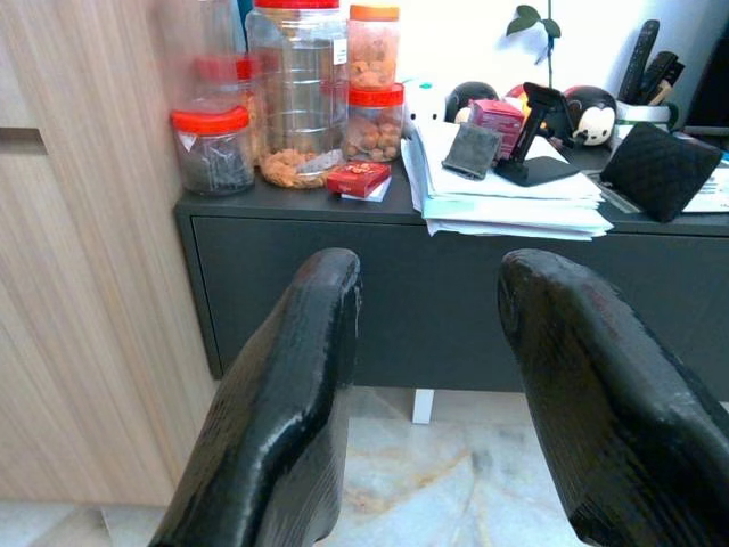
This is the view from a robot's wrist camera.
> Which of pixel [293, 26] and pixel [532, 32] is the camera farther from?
pixel [532, 32]
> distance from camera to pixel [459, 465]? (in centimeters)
88 cm
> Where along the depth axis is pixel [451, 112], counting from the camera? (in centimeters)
82 cm
